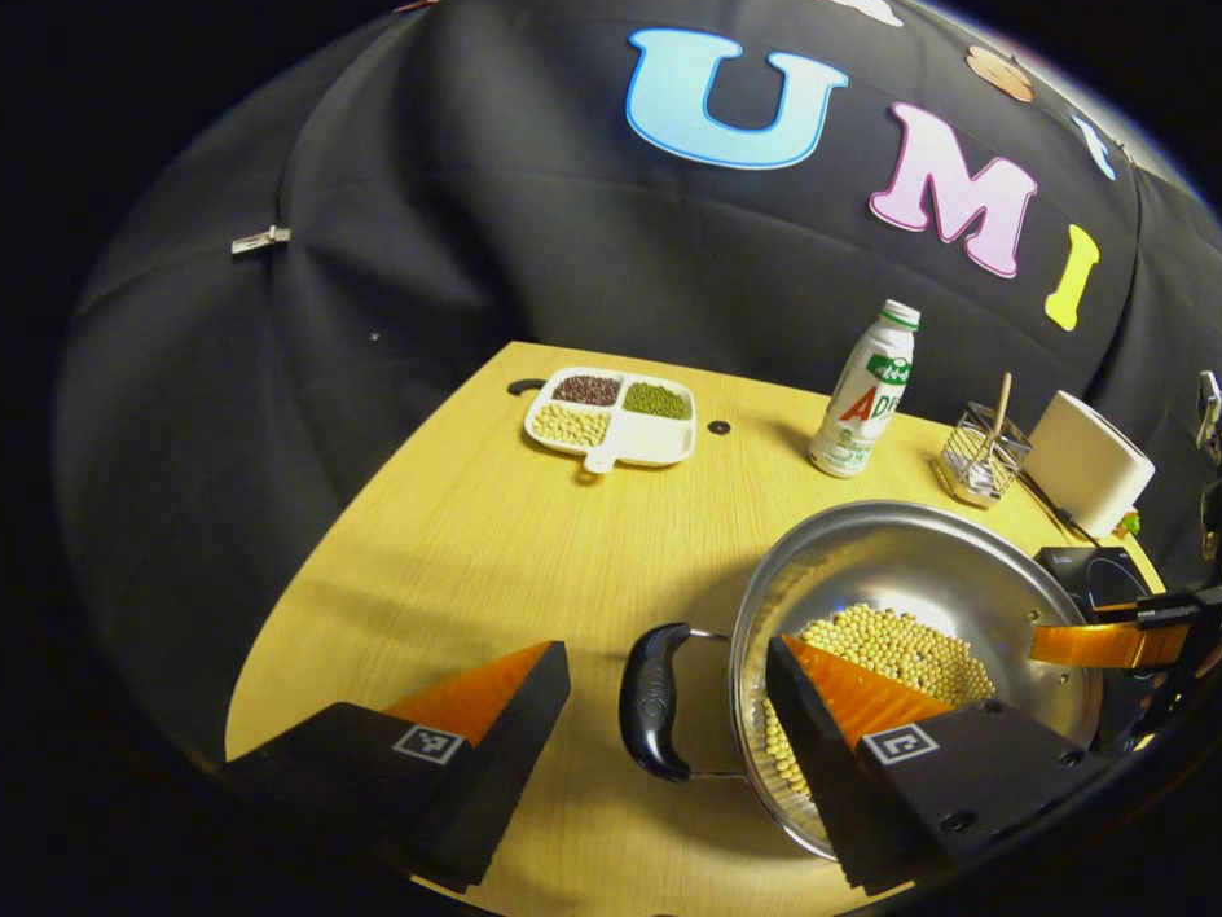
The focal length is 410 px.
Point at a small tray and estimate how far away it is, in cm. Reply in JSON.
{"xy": [647, 439], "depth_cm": 37.1}
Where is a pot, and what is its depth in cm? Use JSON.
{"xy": [901, 556], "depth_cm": 25.2}
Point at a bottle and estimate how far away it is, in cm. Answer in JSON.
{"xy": [866, 394], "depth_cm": 35.3}
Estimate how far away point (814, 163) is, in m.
0.429
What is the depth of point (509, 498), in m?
0.294
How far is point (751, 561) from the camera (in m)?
0.290
